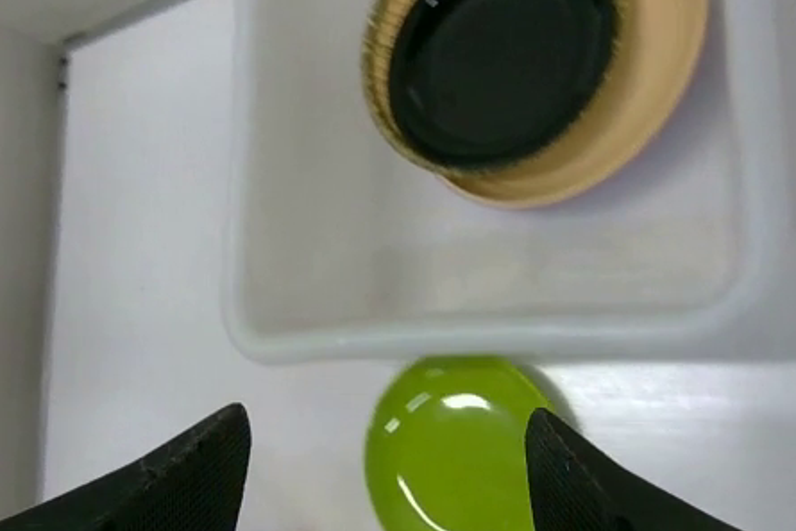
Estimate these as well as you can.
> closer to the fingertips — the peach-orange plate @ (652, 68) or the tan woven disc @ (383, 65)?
the peach-orange plate
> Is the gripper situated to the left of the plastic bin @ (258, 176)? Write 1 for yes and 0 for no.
0
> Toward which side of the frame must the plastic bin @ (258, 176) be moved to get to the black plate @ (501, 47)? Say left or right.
right
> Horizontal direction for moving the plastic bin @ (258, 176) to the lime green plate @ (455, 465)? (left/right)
right
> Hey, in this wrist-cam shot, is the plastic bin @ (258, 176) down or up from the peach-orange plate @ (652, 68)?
down
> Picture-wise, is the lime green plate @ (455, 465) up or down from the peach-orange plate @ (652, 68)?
down
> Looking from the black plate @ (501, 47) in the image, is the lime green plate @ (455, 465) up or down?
down
